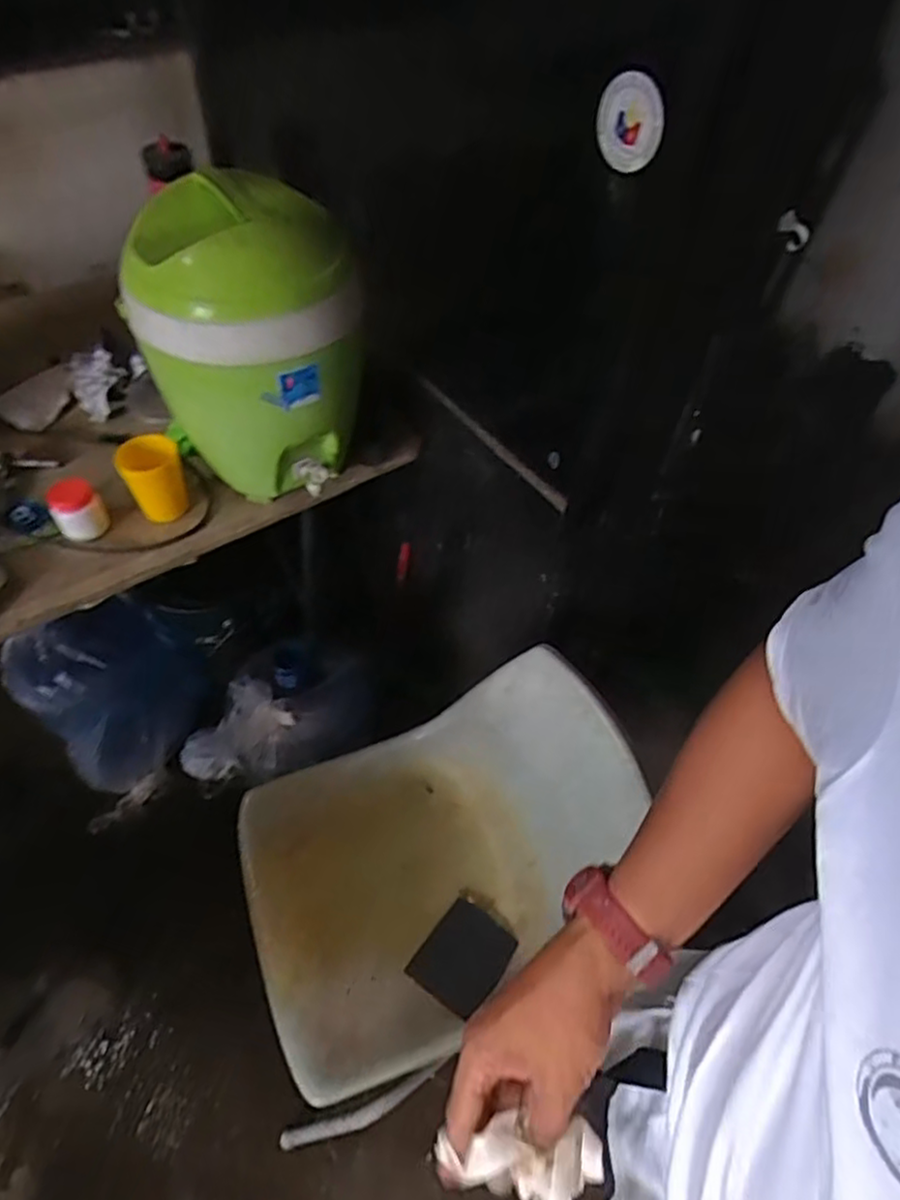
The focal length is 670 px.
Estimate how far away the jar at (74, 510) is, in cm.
92.0
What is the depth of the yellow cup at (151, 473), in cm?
94.0
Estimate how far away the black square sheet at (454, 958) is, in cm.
102.1
